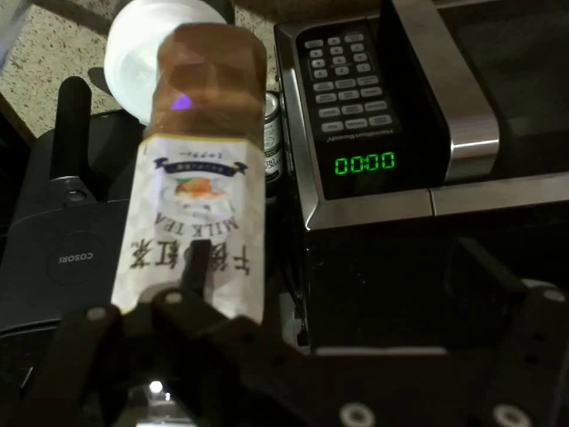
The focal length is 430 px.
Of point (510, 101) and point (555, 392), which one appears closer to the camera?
point (555, 392)

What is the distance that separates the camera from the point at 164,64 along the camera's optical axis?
8.16 inches

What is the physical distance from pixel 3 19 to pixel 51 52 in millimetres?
178

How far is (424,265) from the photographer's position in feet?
1.176

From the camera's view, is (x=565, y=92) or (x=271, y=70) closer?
(x=565, y=92)

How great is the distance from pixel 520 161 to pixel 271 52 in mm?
301

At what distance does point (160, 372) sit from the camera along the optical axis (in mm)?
114

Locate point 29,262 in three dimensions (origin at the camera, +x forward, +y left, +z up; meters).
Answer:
(0.431, 0.264, -0.051)

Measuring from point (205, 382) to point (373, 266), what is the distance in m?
0.273

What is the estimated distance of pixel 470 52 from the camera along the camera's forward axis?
15.41 inches

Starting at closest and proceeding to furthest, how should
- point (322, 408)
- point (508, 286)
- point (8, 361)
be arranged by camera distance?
point (322, 408)
point (508, 286)
point (8, 361)

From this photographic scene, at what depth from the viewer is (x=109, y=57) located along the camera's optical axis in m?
0.258

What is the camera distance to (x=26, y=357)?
1.394 ft

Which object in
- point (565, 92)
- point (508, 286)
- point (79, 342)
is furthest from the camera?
point (565, 92)

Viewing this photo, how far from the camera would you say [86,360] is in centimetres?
8.7

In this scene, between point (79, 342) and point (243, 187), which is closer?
point (79, 342)

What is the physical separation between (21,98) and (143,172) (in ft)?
1.516

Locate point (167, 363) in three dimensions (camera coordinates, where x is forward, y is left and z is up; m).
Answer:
(0.114, 0.031, -0.040)

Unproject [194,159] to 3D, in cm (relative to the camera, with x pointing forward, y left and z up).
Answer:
(17.4, 3.7, 2.2)

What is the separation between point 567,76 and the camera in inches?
14.35

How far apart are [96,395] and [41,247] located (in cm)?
41.7

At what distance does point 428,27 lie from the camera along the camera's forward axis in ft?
1.166

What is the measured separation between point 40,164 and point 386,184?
0.408m
